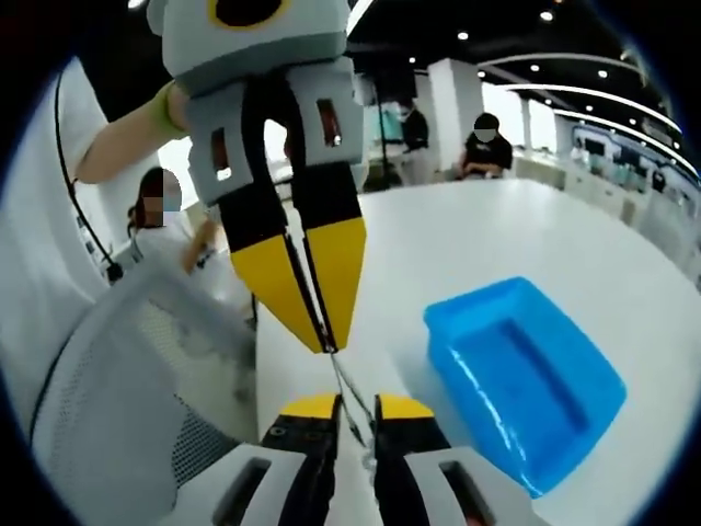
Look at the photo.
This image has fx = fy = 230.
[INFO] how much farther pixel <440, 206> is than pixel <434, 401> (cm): 37.7
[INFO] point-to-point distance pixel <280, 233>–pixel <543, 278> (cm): 35.8
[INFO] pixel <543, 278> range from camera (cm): 26.0
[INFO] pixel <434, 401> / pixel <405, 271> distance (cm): 19.9
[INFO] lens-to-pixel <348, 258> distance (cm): 7.8
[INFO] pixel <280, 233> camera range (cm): 7.4
